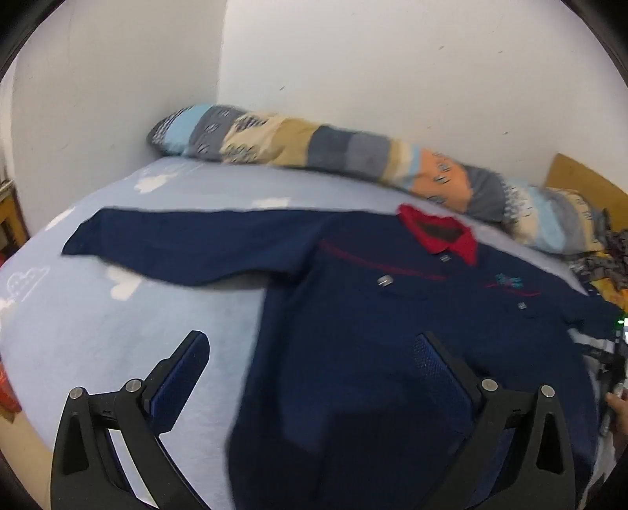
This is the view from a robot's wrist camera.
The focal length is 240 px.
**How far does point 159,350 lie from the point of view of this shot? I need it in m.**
0.200

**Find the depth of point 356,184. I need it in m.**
0.642

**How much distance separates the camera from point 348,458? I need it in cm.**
14.1

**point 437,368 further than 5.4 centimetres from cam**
yes

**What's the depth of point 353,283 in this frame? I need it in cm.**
30.4

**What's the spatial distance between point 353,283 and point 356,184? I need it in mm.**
423

